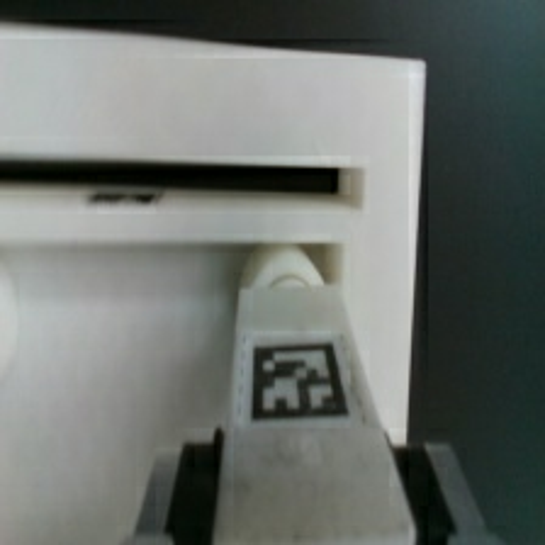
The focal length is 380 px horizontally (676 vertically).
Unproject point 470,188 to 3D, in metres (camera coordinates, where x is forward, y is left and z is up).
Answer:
(0.165, -0.083, 0.019)

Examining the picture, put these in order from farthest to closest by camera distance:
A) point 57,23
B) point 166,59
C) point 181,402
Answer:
1. point 181,402
2. point 57,23
3. point 166,59

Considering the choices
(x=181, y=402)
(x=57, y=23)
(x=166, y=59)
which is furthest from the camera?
(x=181, y=402)

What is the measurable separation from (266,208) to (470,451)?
124 millimetres

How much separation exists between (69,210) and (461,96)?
5.83 inches

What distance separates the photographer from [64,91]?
0.11 m

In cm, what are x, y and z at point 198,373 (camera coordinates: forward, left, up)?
(15.6, 3.2, -2.4)

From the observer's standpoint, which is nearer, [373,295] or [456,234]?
[373,295]

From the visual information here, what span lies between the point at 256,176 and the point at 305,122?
0.02 meters

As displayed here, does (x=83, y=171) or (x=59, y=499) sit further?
(x=59, y=499)

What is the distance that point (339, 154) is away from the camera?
0.411 feet

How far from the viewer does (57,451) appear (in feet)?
0.50

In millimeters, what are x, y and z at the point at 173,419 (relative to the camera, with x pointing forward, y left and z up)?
(157, 42, -35)

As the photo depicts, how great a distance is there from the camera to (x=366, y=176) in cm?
12.7

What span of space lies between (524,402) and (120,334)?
0.594ft

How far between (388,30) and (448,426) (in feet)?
0.34

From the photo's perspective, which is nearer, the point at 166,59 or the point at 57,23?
the point at 166,59

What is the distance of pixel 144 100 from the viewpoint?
0.379 ft

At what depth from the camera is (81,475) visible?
154mm

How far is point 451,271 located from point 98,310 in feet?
0.48

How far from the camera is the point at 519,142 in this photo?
0.17m

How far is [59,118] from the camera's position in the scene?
11.3 cm

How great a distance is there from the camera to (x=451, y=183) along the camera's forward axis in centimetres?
16.3
